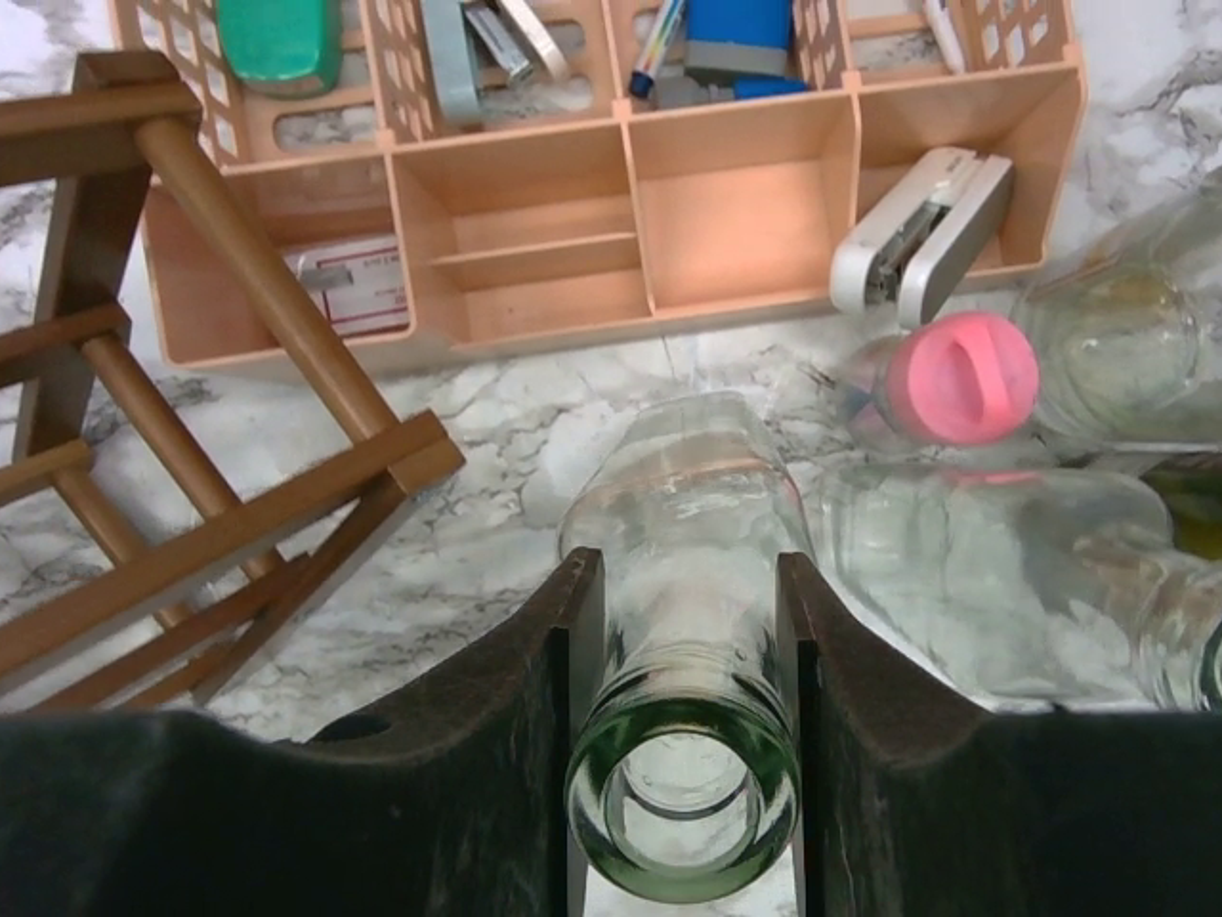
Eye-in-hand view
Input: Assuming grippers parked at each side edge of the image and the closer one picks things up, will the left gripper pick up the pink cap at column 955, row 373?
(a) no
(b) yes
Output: (a) no
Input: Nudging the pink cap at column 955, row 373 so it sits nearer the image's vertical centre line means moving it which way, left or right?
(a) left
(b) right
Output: (a) left
